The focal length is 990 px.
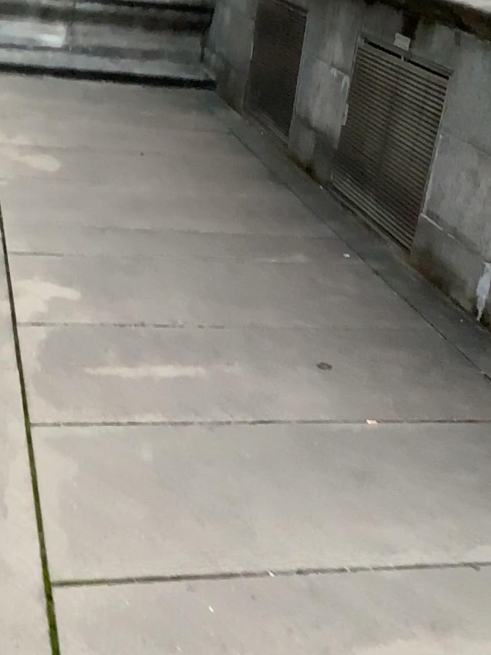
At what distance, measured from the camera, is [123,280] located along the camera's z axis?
4063 millimetres

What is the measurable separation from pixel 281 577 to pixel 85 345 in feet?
4.41

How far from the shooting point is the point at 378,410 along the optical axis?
3256 millimetres

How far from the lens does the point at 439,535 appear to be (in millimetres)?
2637

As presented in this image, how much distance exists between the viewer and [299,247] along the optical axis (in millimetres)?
4833

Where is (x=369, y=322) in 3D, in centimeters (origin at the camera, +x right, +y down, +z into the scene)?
(50, -2, 401)

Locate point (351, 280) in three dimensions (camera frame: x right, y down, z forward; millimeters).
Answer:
(475, -214, 4474)

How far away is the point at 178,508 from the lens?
2.59 m

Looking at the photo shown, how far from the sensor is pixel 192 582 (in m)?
2.31

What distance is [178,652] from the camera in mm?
2081

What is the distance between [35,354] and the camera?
330cm

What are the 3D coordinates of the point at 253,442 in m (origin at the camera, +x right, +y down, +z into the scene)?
(0.02, 0.35, 2.94)

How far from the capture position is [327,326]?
389 cm
